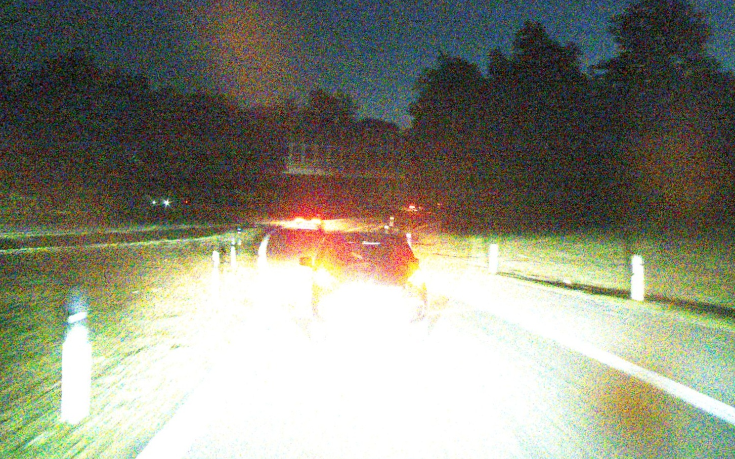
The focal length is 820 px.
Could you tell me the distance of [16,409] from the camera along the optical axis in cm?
736

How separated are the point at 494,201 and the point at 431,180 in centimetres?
677

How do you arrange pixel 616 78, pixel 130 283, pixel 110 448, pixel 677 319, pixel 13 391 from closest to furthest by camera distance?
pixel 110 448 → pixel 13 391 → pixel 677 319 → pixel 130 283 → pixel 616 78

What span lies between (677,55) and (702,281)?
107 ft

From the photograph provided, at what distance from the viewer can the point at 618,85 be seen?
157 feet

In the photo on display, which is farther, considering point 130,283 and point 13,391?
point 130,283

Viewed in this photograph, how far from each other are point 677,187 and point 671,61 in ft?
37.3

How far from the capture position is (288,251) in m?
39.0

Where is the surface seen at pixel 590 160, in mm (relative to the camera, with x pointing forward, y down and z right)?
(49315, -4046, 13646)

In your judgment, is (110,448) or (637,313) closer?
(110,448)

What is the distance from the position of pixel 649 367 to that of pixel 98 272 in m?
20.5

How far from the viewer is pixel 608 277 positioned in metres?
28.0

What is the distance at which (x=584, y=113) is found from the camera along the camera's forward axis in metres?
46.8

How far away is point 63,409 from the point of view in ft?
22.1

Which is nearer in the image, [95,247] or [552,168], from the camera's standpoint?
[95,247]

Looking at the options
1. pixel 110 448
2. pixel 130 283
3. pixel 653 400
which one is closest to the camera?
pixel 110 448

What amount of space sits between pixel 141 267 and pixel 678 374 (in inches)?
884

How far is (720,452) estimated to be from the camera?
556cm

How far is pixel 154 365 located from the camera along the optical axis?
9.32 metres

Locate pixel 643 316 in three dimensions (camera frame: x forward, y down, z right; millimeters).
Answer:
(14711, 1526, 5067)

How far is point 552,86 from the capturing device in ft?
155

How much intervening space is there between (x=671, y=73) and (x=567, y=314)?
136ft

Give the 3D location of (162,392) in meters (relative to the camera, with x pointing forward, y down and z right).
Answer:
(7.80, 1.46, -1.92)
